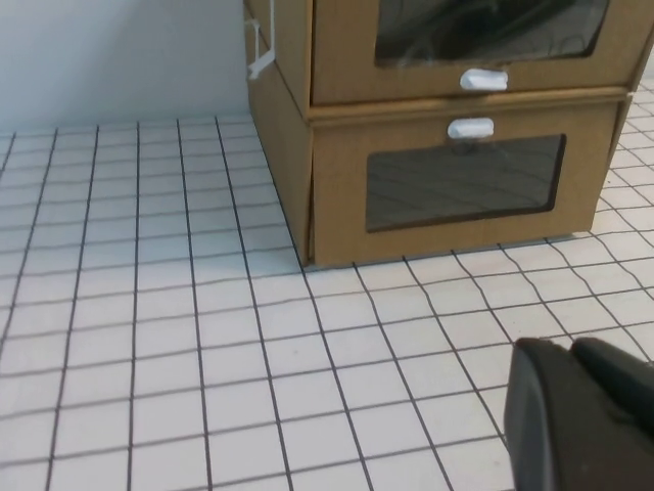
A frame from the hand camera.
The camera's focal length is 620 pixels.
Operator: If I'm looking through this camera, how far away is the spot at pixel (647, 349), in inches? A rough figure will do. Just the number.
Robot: 19
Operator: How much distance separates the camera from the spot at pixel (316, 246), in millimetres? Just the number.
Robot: 533
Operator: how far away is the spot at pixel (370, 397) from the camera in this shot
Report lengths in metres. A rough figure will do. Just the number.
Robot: 0.44
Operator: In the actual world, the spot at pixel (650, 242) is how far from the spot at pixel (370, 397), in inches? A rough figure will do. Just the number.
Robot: 13
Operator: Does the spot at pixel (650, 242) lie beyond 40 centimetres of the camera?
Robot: Yep.
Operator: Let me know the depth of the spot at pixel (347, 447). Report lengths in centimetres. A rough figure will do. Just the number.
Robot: 40
